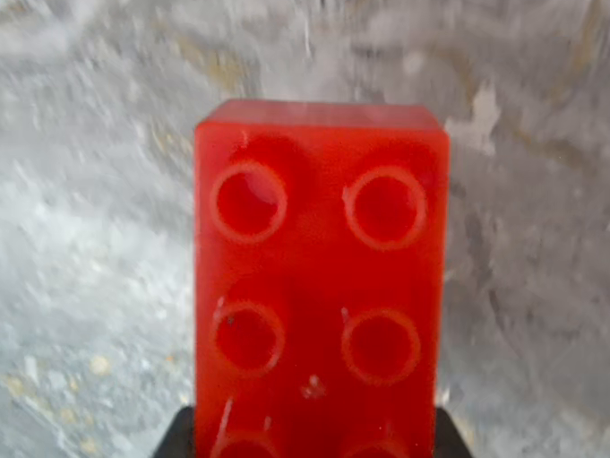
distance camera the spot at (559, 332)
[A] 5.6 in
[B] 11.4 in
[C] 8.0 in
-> A
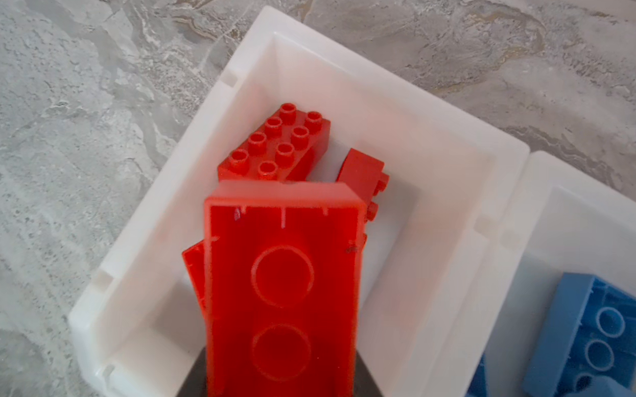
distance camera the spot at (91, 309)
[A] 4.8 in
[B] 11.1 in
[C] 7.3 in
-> A
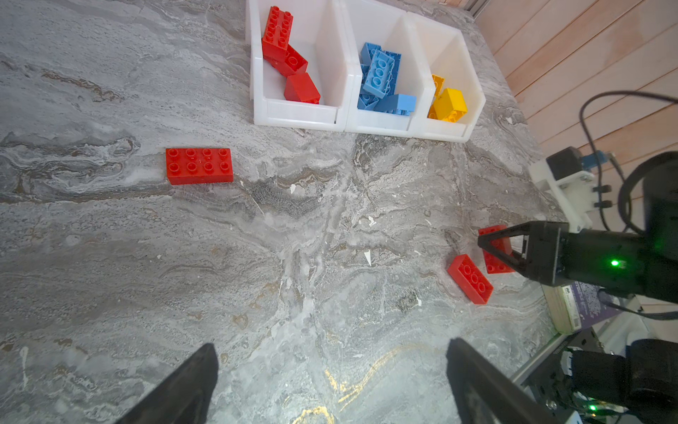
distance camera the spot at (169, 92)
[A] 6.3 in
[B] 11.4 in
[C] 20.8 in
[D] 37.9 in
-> B
